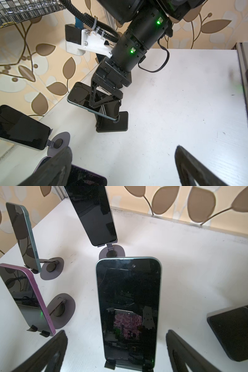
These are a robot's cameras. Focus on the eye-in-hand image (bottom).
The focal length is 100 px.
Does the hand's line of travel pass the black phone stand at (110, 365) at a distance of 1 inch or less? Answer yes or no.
No
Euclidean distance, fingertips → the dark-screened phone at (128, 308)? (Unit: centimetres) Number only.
3.8
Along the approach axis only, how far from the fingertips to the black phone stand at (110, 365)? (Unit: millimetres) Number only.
20
